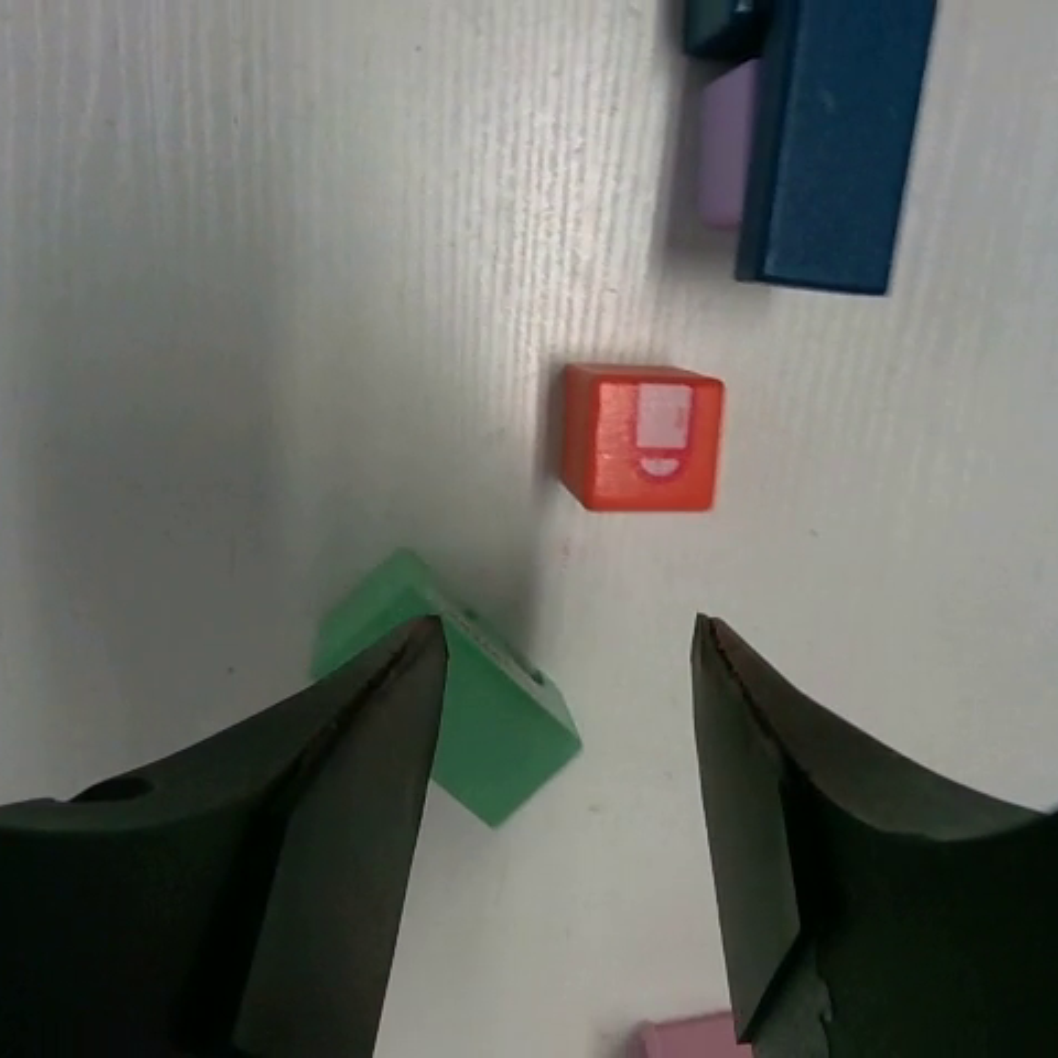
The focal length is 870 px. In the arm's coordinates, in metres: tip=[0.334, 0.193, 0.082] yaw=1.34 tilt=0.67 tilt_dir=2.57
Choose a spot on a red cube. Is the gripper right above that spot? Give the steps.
Red cube: pixel (642, 428)
Going straight down, the gripper lands at: (504, 537)
Offset right in the image ~ 0.025 m
Offset up in the image ~ 0.030 m
Image right, in the arm's axes = (cos(yaw), sin(yaw)) = (cos(1.34), sin(1.34)) = (0.229, 0.973)
Image up, in the arm's axes = (-sin(yaw), cos(yaw)) = (-0.973, 0.229)
Move = offset right * image right + offset up * image up = 0.025 * (0.229, 0.973) + 0.030 * (-0.973, 0.229) = (-0.023, 0.031) m
New position = tip + move = (0.334, 0.193) + (-0.023, 0.031) = (0.311, 0.224) m
Distance to move = sqrt((-0.023)**2 + 0.031**2) = 0.039 m
Lined up (within 0.02 m)? 0.039 >= 0.02, so no
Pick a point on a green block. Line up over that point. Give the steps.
Green block: pixel (505, 726)
Going straight down, the gripper lands at: (504, 537)
Offset right in the image ~ -0.005 m
Offset up in the image ~ -0.036 m
Image right, in the arm's axes = (cos(yaw), sin(yaw)) = (cos(1.34), sin(1.34)) = (0.229, 0.973)
Image up, in the arm's axes = (-sin(yaw), cos(yaw)) = (-0.973, 0.229)
Move = offset right * image right + offset up * image up = -0.005 * (0.229, 0.973) + (-0.036) * (-0.973, 0.229) = (0.034, -0.013) m
New position = tip + move = (0.334, 0.193) + (0.034, -0.013) = (0.368, 0.180) m
Distance to move = sqrt(0.034**2 + (-0.013)**2) = 0.036 m
Lined up already (within 0.02 m)? 0.036 >= 0.02, so no
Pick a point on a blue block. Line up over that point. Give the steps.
Blue block: pixel (845, 60)
Going straight down, the gripper lands at: (504, 537)
Offset right in the image ~ 0.056 m
Offset up in the image ~ 0.099 m
Image right, in the arm's axes = (cos(yaw), sin(yaw)) = (cos(1.34), sin(1.34)) = (0.229, 0.973)
Image up, in the arm's axes = (-sin(yaw), cos(yaw)) = (-0.973, 0.229)
Move = offset right * image right + offset up * image up = 0.056 * (0.229, 0.973) + 0.099 * (-0.973, 0.229) = (-0.084, 0.077) m
New position = tip + move = (0.334, 0.193) + (-0.084, 0.077) = (0.250, 0.270) m
Distance to move = sqrt((-0.084)**2 + 0.077**2) = 0.114 m
Lined up already (within 0.02 m)? 0.114 >= 0.02, so no
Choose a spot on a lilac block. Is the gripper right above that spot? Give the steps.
Lilac block: pixel (726, 109)
Going straight down, the gripper lands at: (504, 537)
Offset right in the image ~ 0.045 m
Offset up in the image ~ 0.096 m
Image right, in the arm's axes = (cos(yaw), sin(yaw)) = (cos(1.34), sin(1.34)) = (0.229, 0.973)
Image up, in the arm's axes = (-sin(yaw), cos(yaw)) = (-0.973, 0.229)
Move = offset right * image right + offset up * image up = 0.045 * (0.229, 0.973) + 0.096 * (-0.973, 0.229) = (-0.083, 0.066) m
New position = tip + move = (0.334, 0.193) + (-0.083, 0.066) = (0.251, 0.259) m
Distance to move = sqrt((-0.083)**2 + 0.066**2) = 0.106 m
Lined up (within 0.02 m)? 0.106 >= 0.02, so no
